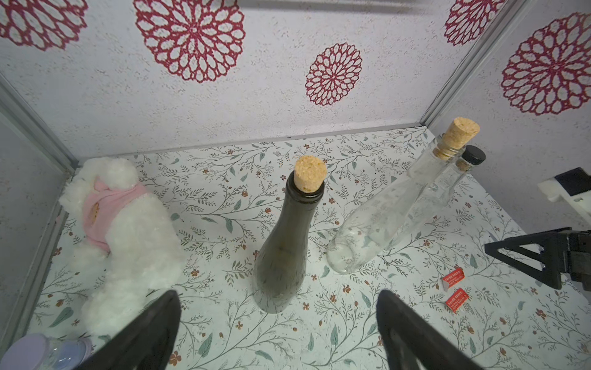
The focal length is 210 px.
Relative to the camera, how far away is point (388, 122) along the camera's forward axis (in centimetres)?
79.3

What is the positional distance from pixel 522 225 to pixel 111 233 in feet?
3.353

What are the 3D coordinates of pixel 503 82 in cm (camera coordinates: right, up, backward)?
(64.1, 26.9, -59.3)

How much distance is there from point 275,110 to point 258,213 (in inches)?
11.88

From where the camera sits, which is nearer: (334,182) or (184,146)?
(334,182)

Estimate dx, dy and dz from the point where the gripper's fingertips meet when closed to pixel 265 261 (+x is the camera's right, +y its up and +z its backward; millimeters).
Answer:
(-20, -38, -153)

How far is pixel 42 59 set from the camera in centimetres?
39.3

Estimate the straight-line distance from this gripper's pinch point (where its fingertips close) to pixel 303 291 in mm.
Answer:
348

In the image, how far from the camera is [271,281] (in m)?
0.256

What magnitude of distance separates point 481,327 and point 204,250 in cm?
56.6

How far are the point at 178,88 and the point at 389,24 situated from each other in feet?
1.799

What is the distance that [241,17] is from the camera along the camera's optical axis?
0.430 meters

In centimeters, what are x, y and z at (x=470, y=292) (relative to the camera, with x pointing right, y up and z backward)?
(40.1, -21.7, -43.6)

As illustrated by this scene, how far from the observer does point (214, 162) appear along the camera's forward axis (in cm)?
57.1

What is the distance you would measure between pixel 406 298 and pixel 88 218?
621 millimetres

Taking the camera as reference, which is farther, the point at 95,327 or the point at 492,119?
the point at 492,119

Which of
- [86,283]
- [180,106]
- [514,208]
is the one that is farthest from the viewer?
[514,208]

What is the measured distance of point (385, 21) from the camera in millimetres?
515

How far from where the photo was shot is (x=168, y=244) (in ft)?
1.056

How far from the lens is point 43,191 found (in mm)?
479

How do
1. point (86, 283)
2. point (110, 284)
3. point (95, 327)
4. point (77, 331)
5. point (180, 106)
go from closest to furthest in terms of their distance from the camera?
1. point (95, 327)
2. point (110, 284)
3. point (77, 331)
4. point (86, 283)
5. point (180, 106)

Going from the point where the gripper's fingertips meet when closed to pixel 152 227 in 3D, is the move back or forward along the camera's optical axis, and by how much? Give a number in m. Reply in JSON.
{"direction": "forward", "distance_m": 0.240}

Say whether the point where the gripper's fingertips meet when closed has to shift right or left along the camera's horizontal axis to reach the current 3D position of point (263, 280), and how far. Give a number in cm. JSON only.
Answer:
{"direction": "left", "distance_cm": 2.3}

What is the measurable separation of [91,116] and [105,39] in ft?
0.609

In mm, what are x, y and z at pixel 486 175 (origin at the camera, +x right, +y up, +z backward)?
(667, 21, -668)

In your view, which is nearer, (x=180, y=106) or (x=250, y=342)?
(x=250, y=342)

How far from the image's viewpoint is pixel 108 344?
2.54 inches
